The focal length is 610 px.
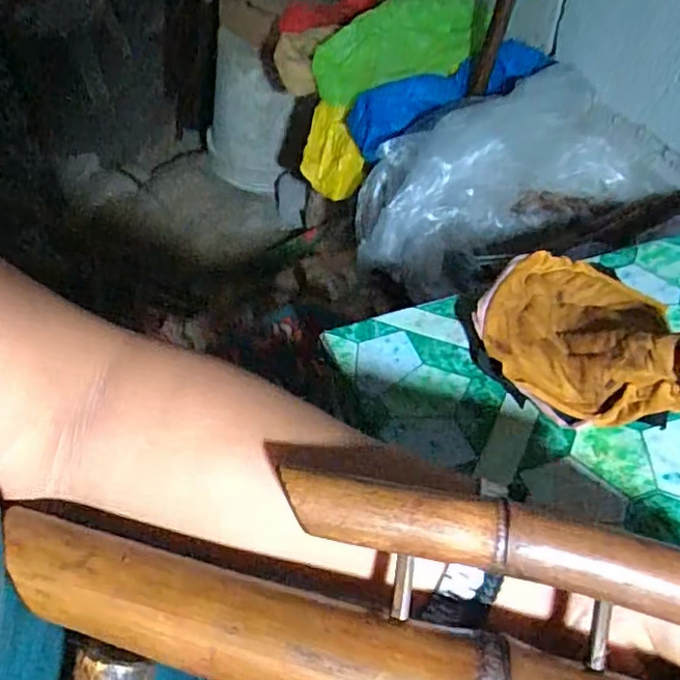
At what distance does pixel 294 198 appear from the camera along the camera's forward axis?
128.3 centimetres

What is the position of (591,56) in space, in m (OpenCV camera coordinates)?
(0.309, -0.351, 0.772)

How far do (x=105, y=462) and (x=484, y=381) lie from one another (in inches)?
9.78

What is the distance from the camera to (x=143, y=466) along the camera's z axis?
0.809 ft

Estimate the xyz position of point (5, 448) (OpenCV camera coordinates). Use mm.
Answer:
(-130, 42, 227)

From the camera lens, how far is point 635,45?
0.72 metres

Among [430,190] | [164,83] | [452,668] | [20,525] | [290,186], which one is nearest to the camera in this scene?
[452,668]

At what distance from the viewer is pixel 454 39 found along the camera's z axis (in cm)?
86.7

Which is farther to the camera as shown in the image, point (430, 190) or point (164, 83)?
point (164, 83)

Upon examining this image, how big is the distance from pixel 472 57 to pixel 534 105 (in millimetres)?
170

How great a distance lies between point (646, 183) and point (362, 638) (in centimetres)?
68.6

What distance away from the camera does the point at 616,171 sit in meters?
0.74

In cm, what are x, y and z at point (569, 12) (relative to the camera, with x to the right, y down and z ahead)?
(29.0, -41.6, 79.1)

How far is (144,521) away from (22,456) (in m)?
0.06

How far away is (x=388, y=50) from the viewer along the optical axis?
2.724 feet

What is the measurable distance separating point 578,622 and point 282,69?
901 mm

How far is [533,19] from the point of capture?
2.646 ft

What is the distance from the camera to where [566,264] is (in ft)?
1.44

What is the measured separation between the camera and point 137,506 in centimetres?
24.8

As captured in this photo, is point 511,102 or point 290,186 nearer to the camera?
point 511,102

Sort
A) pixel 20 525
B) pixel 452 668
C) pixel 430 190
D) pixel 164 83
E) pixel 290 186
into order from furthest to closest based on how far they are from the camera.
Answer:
pixel 164 83, pixel 290 186, pixel 430 190, pixel 20 525, pixel 452 668

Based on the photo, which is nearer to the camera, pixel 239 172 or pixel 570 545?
pixel 570 545

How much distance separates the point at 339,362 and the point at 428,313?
0.244 feet
